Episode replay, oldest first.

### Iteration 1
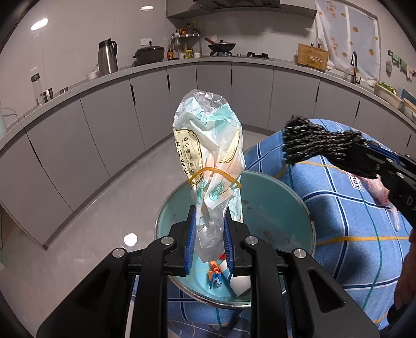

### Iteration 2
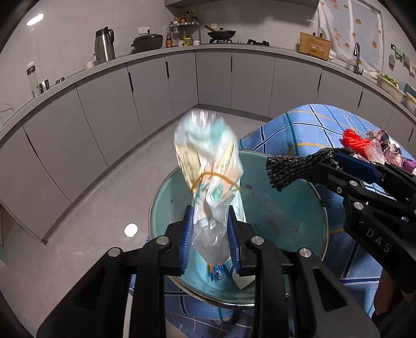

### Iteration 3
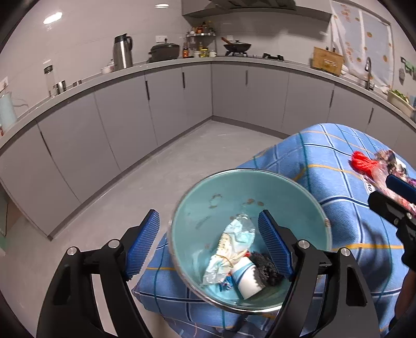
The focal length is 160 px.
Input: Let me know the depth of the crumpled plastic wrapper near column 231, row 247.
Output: Looks like 29.5cm.
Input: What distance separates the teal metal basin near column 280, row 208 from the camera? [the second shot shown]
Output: The depth is 24.9cm.
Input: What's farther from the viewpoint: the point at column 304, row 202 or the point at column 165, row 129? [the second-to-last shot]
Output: The point at column 165, row 129 is the farther one.
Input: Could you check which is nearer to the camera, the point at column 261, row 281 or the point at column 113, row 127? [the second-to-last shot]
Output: The nearer one is the point at column 261, row 281.
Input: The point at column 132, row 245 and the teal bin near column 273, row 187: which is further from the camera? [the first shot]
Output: It's the point at column 132, row 245.
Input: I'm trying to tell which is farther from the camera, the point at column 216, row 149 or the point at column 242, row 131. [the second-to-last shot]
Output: The more distant is the point at column 242, row 131.
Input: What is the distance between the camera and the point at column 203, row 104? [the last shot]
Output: Depth: 161.1cm.
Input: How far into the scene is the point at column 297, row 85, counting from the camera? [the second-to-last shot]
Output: Roughly 110.4cm.
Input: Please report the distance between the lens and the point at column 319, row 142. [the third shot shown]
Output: It's roughly 30.5cm from the lens.
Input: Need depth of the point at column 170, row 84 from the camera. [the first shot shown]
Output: Approximately 126.3cm.
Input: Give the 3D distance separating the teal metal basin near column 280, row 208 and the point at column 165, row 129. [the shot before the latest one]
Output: My estimate is 140.8cm.
